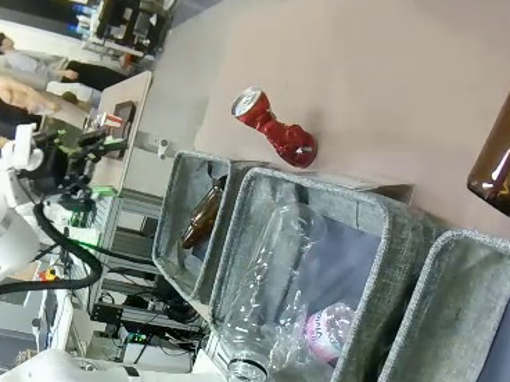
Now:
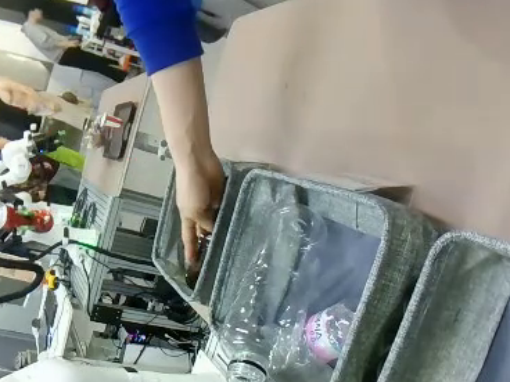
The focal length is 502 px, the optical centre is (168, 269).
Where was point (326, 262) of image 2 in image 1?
[326, 261]
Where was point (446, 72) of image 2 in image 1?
[447, 70]
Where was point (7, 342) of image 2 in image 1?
[8, 342]
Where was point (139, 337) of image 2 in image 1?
[139, 336]
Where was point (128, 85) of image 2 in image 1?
[127, 84]
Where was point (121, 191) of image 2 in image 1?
[121, 191]
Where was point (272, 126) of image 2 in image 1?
hidden
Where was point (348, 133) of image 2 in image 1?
[348, 132]
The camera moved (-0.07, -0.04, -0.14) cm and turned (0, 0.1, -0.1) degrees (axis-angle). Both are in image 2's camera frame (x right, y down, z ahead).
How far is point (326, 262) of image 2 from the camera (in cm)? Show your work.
Same point in image 1: (326, 261)
Lens distortion: too large to triangulate
Depth ≈ 59.2 cm
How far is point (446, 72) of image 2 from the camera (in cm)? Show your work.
Same point in image 1: (447, 70)
Lens distortion: too large to triangulate
Depth ≈ 44.5 cm
